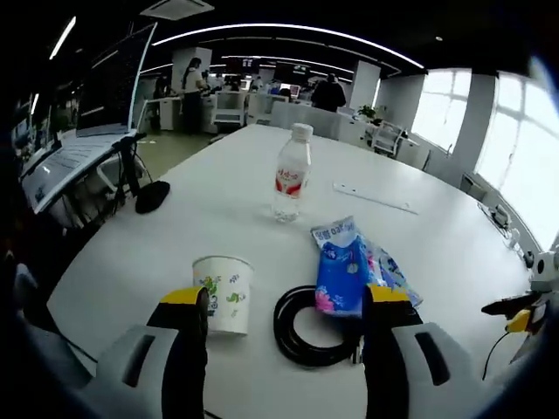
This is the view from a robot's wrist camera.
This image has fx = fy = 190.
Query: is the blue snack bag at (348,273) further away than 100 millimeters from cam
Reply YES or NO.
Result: YES
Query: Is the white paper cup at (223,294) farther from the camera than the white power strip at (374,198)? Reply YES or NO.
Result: NO
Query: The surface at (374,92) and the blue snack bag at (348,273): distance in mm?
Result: around 6297 millimeters
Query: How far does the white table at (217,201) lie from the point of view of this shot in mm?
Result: around 358 millimeters
